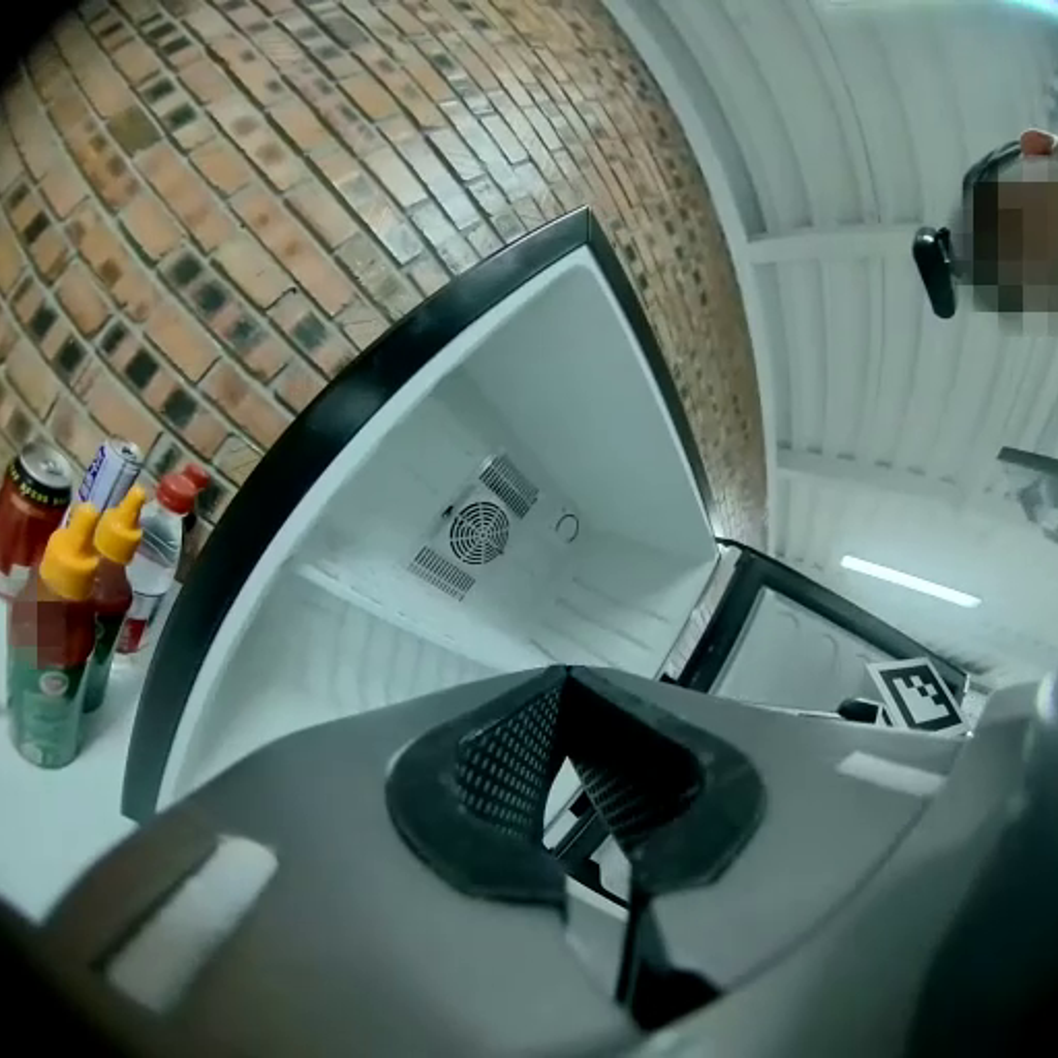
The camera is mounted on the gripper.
Input: Measured side to side, is the round fan grille at pixel column 478, row 534 larger than 7 inches? True or false?
Output: false
Input: How far away from the viewer does the round fan grille at pixel column 478, row 534 sit (inches)? A rough figure will do.
Output: approx. 15 inches
